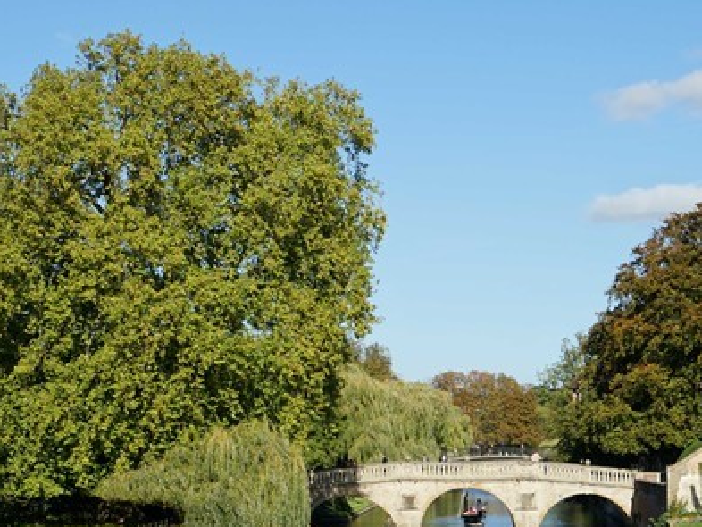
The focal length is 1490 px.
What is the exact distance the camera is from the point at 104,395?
66.5 metres

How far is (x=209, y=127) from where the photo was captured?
69145mm

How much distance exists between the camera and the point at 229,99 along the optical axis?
2766 inches

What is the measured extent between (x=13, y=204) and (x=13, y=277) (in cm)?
327

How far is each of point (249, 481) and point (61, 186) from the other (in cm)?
1542

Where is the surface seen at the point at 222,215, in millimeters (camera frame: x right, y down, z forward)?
(-5848, -2189, 68099)

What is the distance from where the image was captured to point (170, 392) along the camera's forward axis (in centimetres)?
6508

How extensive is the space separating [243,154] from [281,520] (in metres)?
16.8

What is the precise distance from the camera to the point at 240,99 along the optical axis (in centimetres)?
7062

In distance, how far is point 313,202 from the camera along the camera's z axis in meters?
70.4

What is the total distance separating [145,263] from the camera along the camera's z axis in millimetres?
66813

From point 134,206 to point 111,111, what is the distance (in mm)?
4815

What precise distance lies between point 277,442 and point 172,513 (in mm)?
12337

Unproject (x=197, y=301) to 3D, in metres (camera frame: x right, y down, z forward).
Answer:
(-6.70, 1.65, 65.24)

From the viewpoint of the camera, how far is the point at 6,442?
224 ft

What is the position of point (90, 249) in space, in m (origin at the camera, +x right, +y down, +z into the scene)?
(-11.27, -0.61, 64.85)

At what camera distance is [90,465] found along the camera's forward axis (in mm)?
68115

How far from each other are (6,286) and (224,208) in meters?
10.3
